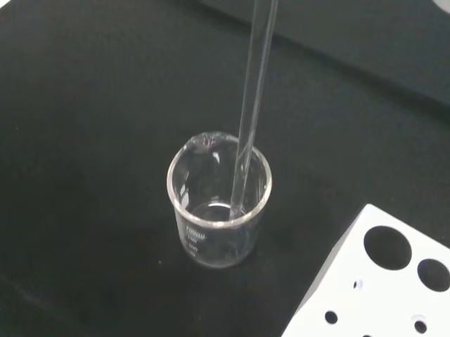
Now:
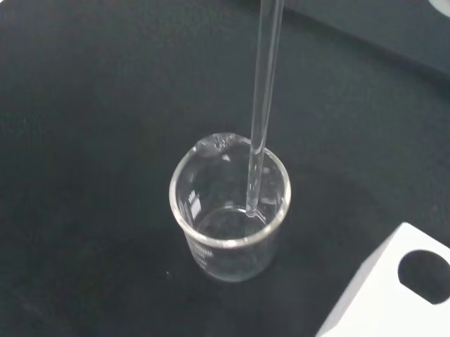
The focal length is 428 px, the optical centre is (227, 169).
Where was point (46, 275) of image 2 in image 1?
[46, 268]
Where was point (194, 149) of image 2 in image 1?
[185, 147]
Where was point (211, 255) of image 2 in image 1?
[203, 238]
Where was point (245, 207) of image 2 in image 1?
[230, 200]
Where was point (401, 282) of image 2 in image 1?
[366, 254]
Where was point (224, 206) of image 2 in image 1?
[210, 201]
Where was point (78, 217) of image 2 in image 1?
[74, 214]
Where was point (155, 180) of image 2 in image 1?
[145, 179]
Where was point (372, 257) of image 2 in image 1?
[341, 238]
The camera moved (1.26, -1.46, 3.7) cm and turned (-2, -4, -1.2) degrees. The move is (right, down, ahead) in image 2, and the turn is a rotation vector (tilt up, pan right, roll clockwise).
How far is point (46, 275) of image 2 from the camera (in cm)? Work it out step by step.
Match in image 1: (46, 268)
Lens distortion: small
Without the rotation = (46, 268) rotated by (2, 4, 1.2) degrees = (80, 247)
Shift in x = 80 - 46 = 34 px
Pixels from centre = 80 - 227 = -147 px
Depth = (focal length · move right - pixels from centre · move ahead) / shift = (428 · 1.26 - (-147) · 3.7) / 34 = (539.28 - (-543.9)) / 34 = 1083.18 / 34 = 31.9 cm
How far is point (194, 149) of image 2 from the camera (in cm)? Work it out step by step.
Match in image 1: (185, 147)
Lens distortion: small
Without the rotation = (185, 147) rotated by (2, 4, 1.2) degrees = (216, 132)
Shift in x = 216 - 194 = 22 px
Pixels from centre = 216 - 227 = -11 px
Depth = (focal length · move right - pixels from centre · move ahead) / shift = (428 · 1.26 - (-11) · 3.7) / 22 = (539.28 - (-40.7)) / 22 = 579.98 / 22 = 26.4 cm
